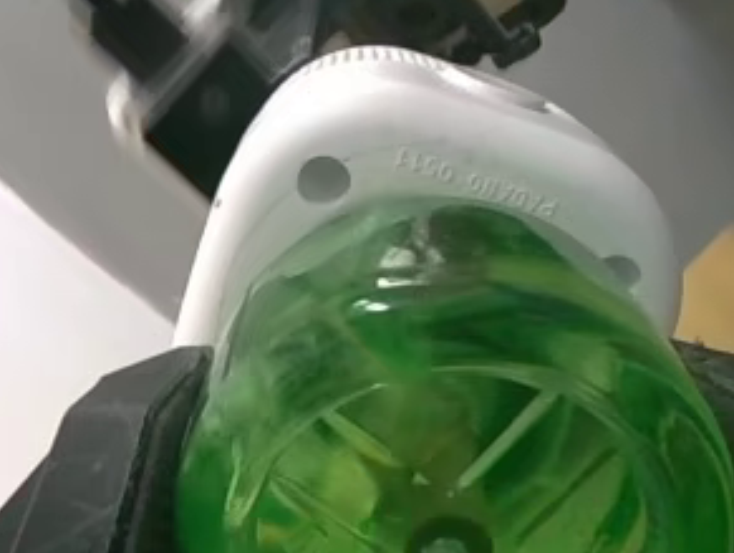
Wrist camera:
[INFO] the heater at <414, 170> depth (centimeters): 11.0
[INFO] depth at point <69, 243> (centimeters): 70.9
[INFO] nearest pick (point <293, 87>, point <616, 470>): point <616, 470>
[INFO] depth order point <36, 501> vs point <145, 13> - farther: point <145, 13>
